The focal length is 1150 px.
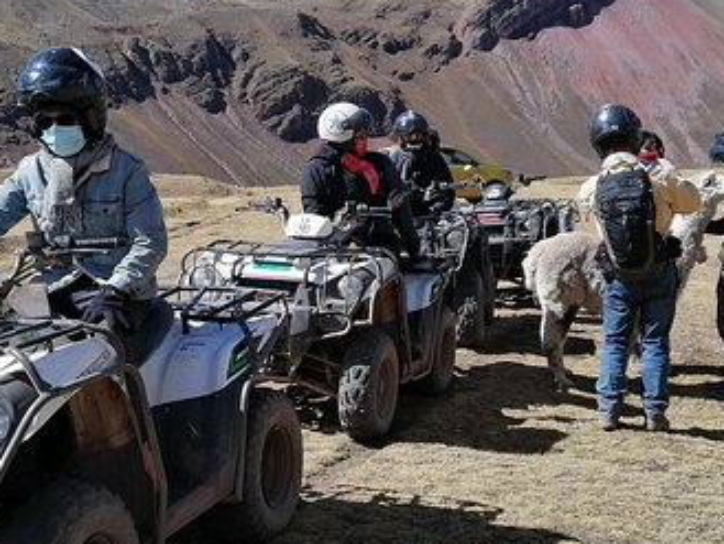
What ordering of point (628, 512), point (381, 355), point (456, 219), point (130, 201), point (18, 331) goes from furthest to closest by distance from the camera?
point (456, 219)
point (381, 355)
point (628, 512)
point (130, 201)
point (18, 331)

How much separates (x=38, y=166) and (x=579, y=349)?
7735mm

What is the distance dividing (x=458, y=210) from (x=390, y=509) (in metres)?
6.58

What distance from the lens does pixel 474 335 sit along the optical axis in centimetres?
1180

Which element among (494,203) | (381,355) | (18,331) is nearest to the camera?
(18,331)

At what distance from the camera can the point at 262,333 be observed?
20.6 ft

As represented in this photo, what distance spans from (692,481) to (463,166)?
17.0m

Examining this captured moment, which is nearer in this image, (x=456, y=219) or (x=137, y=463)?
(x=137, y=463)

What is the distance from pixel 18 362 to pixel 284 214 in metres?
4.67

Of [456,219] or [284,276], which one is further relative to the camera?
[456,219]

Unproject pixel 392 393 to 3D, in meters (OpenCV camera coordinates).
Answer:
(0.22, 0.87, 8.24)

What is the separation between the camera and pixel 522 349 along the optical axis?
11.9 meters

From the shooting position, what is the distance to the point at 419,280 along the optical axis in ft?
30.1

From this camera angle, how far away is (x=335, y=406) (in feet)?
28.2

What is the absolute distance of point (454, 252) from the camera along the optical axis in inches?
443

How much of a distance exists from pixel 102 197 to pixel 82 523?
1665 mm

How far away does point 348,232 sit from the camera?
335 inches

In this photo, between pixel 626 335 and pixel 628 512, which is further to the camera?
pixel 626 335

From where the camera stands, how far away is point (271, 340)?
20.8ft

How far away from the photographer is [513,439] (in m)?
8.33

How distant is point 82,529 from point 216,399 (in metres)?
1.37

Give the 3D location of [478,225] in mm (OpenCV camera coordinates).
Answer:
(1235, -488, 12086)

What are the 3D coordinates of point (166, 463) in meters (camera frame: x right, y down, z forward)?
(-0.90, 0.88, 5.37)
